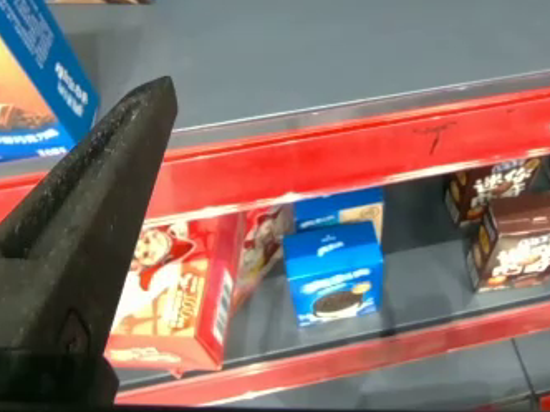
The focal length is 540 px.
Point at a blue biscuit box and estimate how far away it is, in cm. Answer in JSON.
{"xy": [333, 258], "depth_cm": 54.1}
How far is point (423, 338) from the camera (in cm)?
63.4
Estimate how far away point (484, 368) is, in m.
0.957
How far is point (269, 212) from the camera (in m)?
0.587
